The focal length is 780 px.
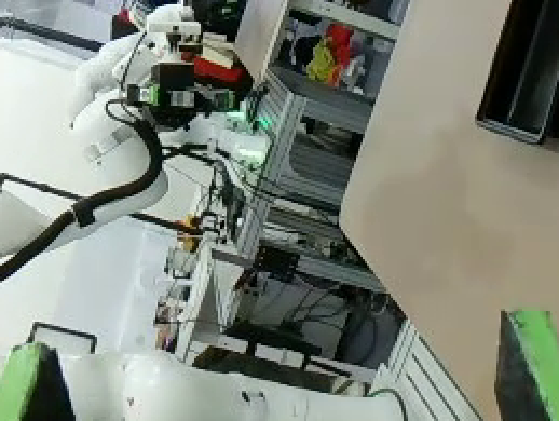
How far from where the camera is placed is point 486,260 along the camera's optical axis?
27.41 inches

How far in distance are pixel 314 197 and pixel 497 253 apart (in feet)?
6.841

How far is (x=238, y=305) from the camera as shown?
333.9 cm

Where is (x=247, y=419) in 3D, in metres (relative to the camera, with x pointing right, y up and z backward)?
(-0.043, -0.271, -0.990)

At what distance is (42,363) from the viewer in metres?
0.138

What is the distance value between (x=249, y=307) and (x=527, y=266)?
9.082ft

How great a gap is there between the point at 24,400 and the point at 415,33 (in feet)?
3.243

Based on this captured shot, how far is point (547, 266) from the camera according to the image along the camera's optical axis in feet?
1.961

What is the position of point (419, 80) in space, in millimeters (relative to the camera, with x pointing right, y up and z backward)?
(181, 166, -988)

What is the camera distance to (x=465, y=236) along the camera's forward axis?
2.471 feet

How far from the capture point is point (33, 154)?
4.139m

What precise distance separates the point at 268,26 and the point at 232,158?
0.478 metres

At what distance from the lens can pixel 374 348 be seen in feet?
10.979

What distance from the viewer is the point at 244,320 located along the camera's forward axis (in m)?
3.347

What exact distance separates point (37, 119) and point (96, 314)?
69.95 inches

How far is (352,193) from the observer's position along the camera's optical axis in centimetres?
112.4

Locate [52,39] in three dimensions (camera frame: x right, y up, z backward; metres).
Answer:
(-1.432, 1.048, -4.696)
